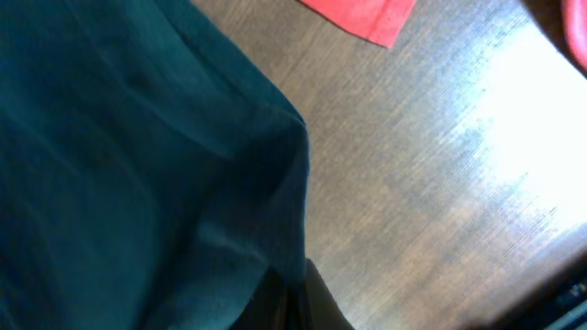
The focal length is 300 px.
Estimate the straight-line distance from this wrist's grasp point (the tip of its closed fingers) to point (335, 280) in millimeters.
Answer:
163

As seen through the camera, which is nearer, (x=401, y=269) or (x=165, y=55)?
(x=165, y=55)

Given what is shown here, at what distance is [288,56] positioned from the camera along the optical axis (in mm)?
198

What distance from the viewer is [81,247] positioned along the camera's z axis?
0.880 ft

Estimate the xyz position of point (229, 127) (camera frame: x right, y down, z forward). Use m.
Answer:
(-0.044, -0.026, 0.215)

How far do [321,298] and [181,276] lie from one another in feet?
0.727

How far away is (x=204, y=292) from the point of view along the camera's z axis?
0.248 m

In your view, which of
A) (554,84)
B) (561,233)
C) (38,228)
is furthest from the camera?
(38,228)

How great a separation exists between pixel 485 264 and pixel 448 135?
0.104 meters

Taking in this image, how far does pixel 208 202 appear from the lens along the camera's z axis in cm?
23.3

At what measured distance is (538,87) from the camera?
0.596 feet

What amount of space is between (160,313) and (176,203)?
110mm

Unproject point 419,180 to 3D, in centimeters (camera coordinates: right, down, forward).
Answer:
(9.0, 1.1, 20.9)

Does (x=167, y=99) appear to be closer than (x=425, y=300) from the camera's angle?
Yes

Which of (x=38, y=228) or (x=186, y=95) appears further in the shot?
(x=38, y=228)

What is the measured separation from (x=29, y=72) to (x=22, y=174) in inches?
3.56

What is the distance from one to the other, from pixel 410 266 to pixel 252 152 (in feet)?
0.488

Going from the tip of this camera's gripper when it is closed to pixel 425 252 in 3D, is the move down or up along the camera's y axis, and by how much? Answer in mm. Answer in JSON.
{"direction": "down", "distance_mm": 32}

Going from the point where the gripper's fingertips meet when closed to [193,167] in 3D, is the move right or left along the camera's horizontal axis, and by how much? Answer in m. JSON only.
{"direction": "left", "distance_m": 0.075}

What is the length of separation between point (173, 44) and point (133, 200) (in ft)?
0.428

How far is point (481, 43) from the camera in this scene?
0.590 feet

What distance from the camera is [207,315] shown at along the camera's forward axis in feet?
0.829

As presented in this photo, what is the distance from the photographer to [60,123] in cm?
23.5

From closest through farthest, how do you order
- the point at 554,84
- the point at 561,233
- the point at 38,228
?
the point at 554,84 < the point at 561,233 < the point at 38,228

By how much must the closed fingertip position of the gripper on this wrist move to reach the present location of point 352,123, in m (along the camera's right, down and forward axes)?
(0.043, -0.063, 0.110)

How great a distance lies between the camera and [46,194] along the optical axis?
0.258m

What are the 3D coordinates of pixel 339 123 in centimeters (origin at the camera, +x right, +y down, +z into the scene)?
(3.4, -2.8, 20.6)
